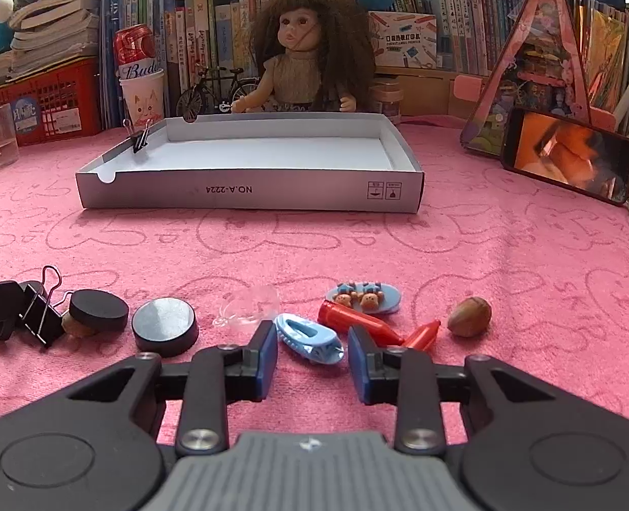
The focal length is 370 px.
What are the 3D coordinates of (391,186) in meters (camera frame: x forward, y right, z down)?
(0.287, 0.060, -0.054)

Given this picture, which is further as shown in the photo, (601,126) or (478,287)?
(601,126)

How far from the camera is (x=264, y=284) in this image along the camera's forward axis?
221mm

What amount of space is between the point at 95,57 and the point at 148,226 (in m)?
0.513

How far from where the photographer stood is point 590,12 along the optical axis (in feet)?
1.435

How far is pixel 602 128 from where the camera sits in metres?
0.351

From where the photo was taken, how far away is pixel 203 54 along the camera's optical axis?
587 mm

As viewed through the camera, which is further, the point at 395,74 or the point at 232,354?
the point at 395,74

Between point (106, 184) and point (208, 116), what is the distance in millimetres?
231

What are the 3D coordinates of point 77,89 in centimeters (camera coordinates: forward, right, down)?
(54.9, -43.7, -30.1)

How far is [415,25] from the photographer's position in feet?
1.744

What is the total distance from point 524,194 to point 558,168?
8.2 cm

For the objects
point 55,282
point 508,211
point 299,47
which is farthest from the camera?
point 299,47

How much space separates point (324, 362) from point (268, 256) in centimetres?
10.1

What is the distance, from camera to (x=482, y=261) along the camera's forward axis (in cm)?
23.5

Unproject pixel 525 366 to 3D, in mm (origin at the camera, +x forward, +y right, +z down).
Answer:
(160, 103, 55)

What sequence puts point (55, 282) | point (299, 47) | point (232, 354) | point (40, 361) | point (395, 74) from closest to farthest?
point (232, 354), point (40, 361), point (55, 282), point (299, 47), point (395, 74)

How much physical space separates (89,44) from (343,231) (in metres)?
0.599

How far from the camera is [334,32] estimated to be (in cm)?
45.7

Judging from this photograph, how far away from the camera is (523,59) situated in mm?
370

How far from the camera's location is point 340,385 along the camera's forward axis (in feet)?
0.520

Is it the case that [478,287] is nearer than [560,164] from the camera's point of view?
Yes

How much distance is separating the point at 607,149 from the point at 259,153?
1.353ft
